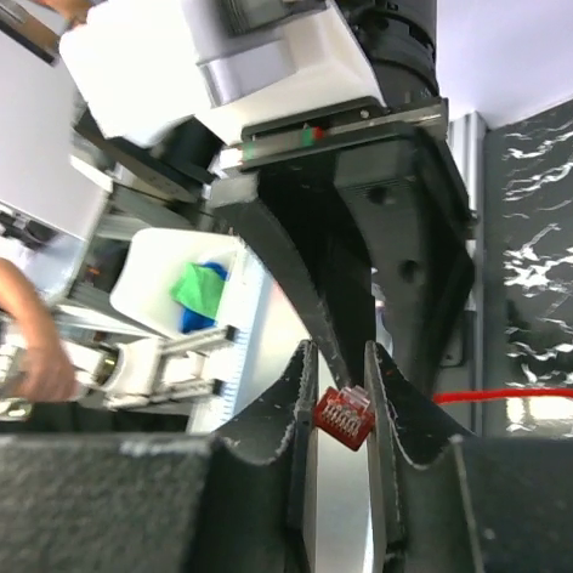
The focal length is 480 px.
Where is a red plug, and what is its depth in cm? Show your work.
Location: (344, 415)
Opposite edges: (332, 435), (363, 389)
Size in the image = √((363 - 332)² + (435 - 389)²) = 55 px
Real size ≈ 1.3 cm
Distance from the camera = focal length · real size / size in the image = 480 · 1.3 / 55 = 11.3 cm
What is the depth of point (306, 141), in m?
0.15
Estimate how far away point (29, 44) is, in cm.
54.4
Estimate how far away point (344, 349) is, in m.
0.19
